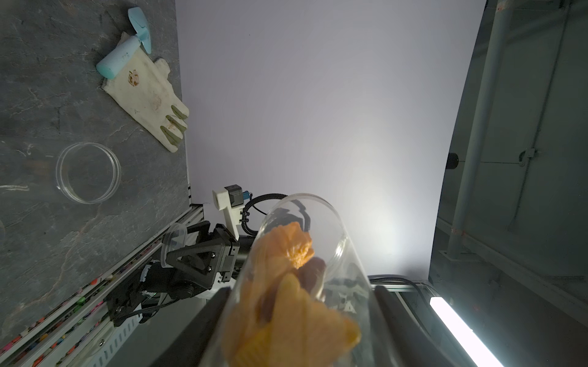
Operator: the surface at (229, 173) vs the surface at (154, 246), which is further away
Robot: The surface at (229, 173).
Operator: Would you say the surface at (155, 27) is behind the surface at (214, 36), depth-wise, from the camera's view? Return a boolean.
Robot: False
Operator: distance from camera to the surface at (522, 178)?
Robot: 83.4 inches.
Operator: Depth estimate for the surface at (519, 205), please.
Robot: 84.2 inches.
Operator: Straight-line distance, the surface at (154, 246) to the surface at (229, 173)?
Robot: 12.5 inches.
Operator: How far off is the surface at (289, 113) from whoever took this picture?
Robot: 27.7 inches.
